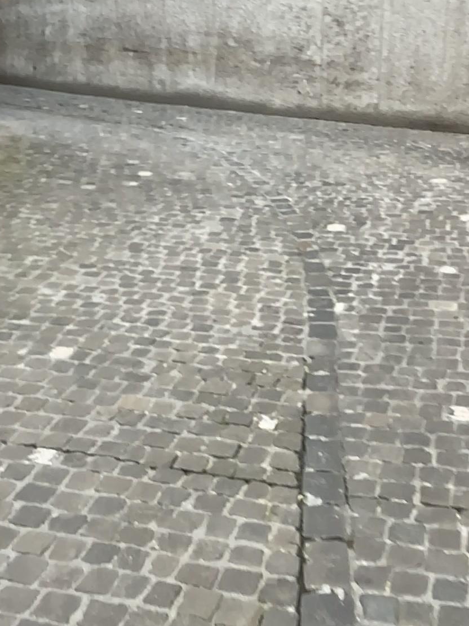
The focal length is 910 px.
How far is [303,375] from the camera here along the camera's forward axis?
11.0 feet

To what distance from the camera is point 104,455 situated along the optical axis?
2.82m

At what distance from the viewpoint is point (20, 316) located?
390 centimetres

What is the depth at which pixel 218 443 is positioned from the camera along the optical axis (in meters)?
2.90

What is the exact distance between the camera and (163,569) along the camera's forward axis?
7.53 ft

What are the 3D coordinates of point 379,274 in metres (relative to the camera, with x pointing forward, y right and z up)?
(4.35, 0.70, 0.19)

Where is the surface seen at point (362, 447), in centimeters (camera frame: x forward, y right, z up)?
(286, 41, -43)

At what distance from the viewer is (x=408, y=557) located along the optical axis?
2324mm

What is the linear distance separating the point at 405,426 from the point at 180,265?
182 cm

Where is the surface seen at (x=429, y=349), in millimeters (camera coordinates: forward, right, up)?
(3550, 770, -147)

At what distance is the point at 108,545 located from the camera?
7.85 feet

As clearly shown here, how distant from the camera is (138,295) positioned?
4.12 metres

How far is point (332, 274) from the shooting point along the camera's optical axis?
4.36 meters
